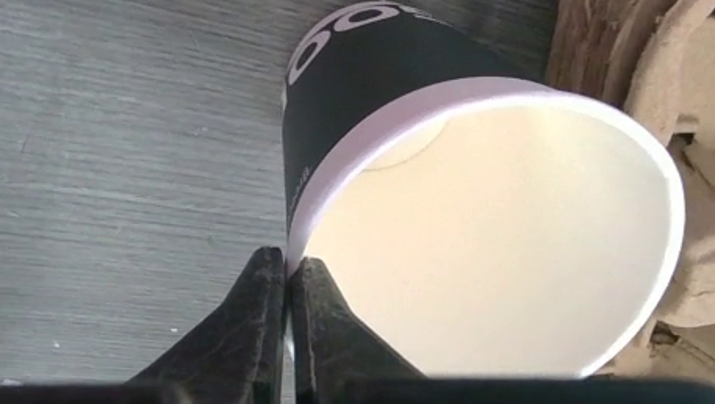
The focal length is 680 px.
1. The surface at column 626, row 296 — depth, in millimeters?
160 mm
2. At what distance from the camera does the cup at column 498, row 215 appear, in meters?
0.180 m
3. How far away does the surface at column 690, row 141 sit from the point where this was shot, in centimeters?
24.3 cm
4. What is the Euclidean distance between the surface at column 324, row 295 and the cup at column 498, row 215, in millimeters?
79 mm
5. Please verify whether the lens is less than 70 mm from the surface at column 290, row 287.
no
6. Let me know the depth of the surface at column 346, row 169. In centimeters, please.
12.7 cm
